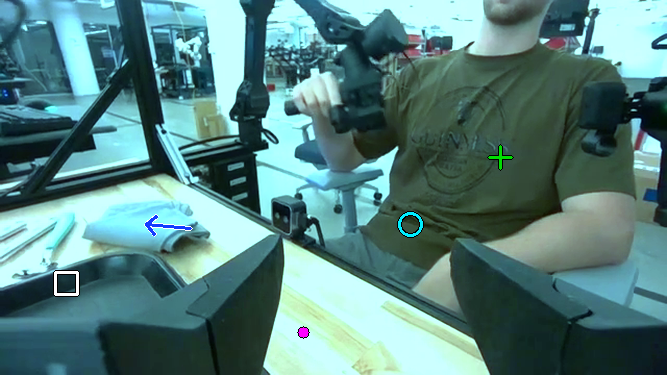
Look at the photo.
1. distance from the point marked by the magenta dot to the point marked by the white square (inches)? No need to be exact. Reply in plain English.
The distance is about 11 in.
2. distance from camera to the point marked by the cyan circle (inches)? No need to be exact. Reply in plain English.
Maybe 25 in.
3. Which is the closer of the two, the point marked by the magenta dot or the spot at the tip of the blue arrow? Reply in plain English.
Pretty sure it's the point marked by the magenta dot.
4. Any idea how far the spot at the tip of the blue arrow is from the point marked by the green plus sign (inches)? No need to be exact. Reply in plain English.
Around 21 in.
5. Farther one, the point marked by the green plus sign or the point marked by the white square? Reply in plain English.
Probably the point marked by the green plus sign.
